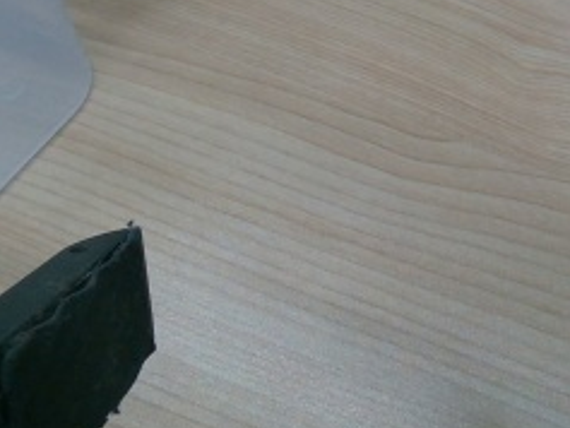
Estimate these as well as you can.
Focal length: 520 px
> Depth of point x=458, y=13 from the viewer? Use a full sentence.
The estimated depth of point x=458, y=13 from the camera is 0.210 meters.
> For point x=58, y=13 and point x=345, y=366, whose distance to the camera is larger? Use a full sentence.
Between point x=345, y=366 and point x=58, y=13, the one that lies farther from the camera is point x=58, y=13.
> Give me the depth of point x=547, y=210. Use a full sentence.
The depth of point x=547, y=210 is 0.158 meters.
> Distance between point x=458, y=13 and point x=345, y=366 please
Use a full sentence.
As the crow flies, point x=458, y=13 to point x=345, y=366 is 0.155 meters.
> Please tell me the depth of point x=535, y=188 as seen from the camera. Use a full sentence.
In this image, the depth of point x=535, y=188 is roughly 0.163 meters.
